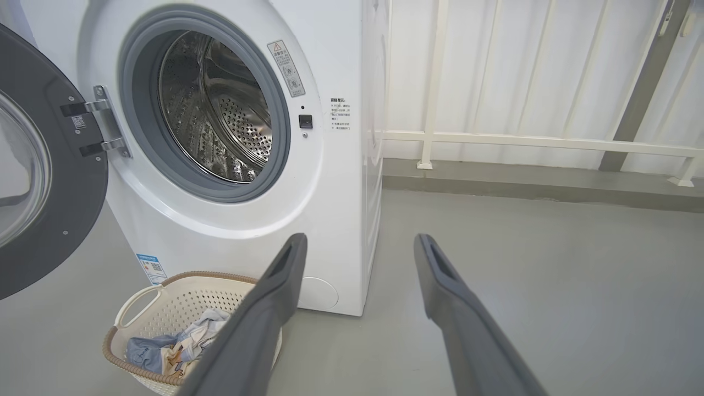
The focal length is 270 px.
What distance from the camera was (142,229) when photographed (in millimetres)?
603

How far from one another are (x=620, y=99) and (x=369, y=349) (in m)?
1.377

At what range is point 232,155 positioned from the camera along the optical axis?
2.316ft

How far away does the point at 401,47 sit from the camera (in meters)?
1.105

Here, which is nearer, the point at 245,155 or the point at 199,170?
the point at 199,170

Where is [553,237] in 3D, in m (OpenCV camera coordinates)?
(0.691, 0.137, 0.897)

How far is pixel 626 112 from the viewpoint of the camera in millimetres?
1072

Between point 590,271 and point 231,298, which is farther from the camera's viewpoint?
point 590,271

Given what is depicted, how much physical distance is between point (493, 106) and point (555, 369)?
3.270 feet

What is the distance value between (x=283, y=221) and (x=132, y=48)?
38.1cm

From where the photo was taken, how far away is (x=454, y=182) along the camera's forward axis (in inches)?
47.09

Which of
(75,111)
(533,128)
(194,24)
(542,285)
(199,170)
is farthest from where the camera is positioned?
(533,128)

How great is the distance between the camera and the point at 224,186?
56.1 cm

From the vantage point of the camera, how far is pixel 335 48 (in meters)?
0.359

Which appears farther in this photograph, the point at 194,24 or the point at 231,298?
the point at 231,298

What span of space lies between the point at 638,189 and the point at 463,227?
80.2 cm

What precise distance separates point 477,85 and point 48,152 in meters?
1.308

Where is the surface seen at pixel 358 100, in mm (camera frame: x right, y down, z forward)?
(14, -136, 385)

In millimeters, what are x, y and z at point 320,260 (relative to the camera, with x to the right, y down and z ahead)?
(-56, 127, 542)

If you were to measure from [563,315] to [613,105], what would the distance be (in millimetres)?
993

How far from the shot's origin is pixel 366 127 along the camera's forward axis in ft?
1.396

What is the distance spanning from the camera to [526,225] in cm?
96.4

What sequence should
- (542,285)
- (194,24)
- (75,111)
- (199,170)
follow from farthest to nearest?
(542,285) > (199,170) > (75,111) > (194,24)
